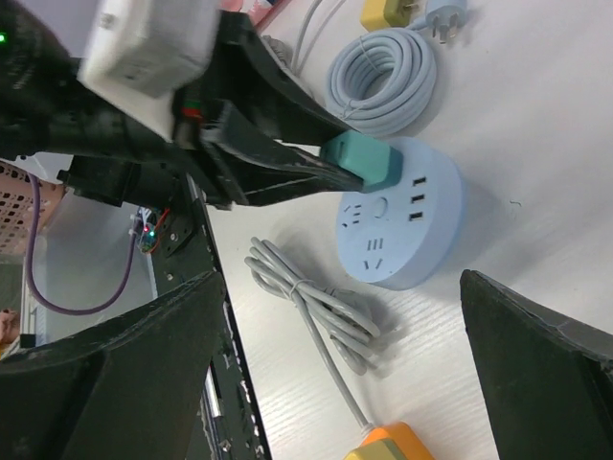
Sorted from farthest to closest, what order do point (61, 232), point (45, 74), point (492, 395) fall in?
point (61, 232) > point (45, 74) > point (492, 395)

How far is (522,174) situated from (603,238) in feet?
0.235

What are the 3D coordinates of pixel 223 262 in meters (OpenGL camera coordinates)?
(-0.098, -0.039, -0.510)

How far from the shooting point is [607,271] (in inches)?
9.62

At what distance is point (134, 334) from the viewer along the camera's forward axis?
92mm

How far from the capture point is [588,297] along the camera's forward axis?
0.248 metres

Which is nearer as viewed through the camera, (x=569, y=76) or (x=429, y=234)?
(x=429, y=234)

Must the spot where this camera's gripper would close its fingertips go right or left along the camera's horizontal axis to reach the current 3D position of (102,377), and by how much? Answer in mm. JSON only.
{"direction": "left", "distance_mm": 49}

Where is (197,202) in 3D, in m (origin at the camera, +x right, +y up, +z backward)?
(-0.144, 0.037, -0.571)

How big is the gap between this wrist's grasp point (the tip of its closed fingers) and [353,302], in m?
0.197

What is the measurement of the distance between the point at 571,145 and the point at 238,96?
0.230 meters

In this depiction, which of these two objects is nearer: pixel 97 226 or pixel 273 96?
pixel 273 96

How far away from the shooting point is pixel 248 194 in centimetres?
26.7

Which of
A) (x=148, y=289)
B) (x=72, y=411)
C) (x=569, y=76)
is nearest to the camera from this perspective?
(x=72, y=411)

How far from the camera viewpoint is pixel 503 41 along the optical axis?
332mm

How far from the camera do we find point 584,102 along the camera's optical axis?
27.7 cm

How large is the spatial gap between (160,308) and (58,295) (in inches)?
32.41

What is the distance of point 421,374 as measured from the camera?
310 mm

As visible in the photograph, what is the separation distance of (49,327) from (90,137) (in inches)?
27.85

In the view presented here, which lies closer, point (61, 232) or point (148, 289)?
point (148, 289)

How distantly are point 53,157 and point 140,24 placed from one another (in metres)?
0.415

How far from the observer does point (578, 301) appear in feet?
0.825

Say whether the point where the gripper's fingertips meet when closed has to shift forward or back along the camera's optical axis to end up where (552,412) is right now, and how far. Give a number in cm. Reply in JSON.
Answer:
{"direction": "back", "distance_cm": 7.0}

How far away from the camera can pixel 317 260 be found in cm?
41.0

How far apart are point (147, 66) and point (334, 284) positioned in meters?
0.270

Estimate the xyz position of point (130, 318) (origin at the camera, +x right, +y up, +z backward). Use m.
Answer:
(-0.042, -0.021, -0.103)

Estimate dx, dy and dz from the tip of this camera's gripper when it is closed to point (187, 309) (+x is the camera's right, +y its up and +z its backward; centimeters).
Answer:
(-4.5, -0.5, 3.0)
